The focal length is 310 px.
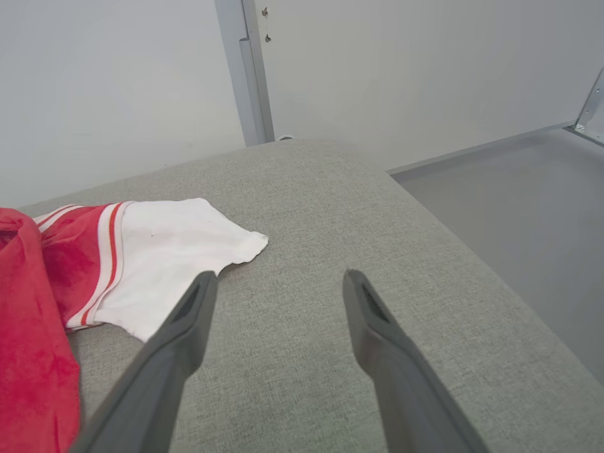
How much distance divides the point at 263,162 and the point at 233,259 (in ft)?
0.570

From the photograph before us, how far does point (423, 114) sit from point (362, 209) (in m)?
0.585

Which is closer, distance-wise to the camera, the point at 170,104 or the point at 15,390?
the point at 15,390

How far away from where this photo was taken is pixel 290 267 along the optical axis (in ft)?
0.822

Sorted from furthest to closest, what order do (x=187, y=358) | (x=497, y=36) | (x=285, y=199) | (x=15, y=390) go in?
(x=497, y=36) → (x=285, y=199) → (x=15, y=390) → (x=187, y=358)

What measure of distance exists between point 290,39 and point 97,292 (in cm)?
53.1

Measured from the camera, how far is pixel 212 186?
1.132 feet

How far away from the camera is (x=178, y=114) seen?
51.0cm

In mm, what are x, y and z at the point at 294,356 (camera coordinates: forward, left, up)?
(197, 5, -82)

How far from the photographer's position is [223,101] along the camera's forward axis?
53.2 cm

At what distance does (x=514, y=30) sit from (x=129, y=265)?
907mm

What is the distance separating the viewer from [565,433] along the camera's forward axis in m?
0.165

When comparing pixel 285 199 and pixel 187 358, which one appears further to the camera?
pixel 285 199

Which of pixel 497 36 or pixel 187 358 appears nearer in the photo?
pixel 187 358

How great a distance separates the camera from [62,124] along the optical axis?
442mm

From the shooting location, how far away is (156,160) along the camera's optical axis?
0.540 m

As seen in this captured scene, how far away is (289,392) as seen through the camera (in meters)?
0.182

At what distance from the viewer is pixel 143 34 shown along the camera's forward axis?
16.76 inches

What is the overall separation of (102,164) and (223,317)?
0.441m

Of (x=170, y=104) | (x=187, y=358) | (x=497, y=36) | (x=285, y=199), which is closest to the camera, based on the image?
(x=187, y=358)

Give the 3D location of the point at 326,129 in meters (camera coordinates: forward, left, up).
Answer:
(0.698, -0.052, 0.213)

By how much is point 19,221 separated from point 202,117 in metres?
0.367

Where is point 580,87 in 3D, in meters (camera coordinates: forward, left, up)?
(0.926, -0.792, 0.396)
